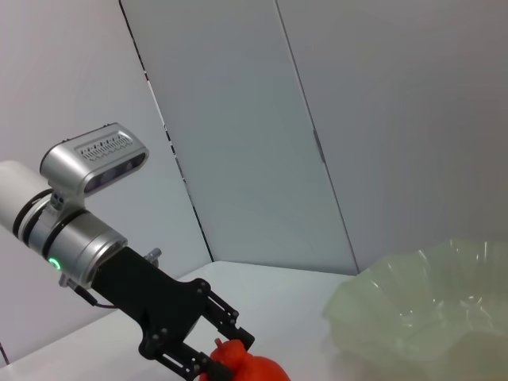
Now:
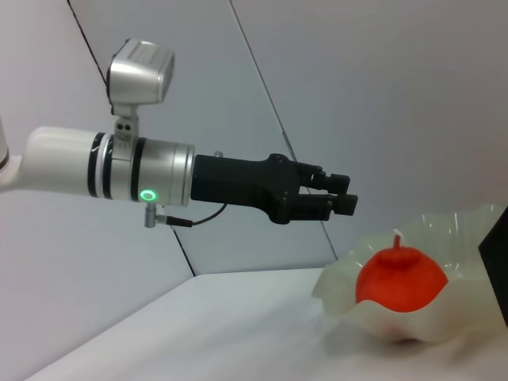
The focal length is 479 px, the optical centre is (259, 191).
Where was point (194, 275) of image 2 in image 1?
[213, 260]
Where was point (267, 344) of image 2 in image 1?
[274, 355]
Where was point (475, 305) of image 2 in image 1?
[494, 358]
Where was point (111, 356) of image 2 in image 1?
[122, 338]
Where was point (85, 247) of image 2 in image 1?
hidden
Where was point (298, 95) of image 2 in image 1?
[334, 97]
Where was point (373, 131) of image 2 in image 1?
[409, 144]
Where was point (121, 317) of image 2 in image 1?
hidden
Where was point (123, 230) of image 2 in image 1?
[147, 210]
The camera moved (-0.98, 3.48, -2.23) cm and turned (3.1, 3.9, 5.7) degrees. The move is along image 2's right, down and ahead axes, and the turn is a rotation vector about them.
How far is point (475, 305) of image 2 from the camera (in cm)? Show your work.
In image 1: (494, 358)
Lens distortion: small
Without the rotation = (494, 358) rotated by (-3.1, -3.9, -5.7) degrees = (475, 359)
Disparity in y = 359 - 305 = 54 px
Pixels from centre = 359 - 191 = 168 px
Depth = (focal length × move down - pixels from centre × move ahead) / disparity = (479 × 3.48 - 168 × (-2.23)) / 54 = (1666.92 - (-374.64)) / 54 = 2041.56 / 54 = 37.8 cm
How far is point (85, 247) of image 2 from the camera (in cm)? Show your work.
In image 1: hidden, so can't triangulate
Estimated depth ≈ 88.2 cm
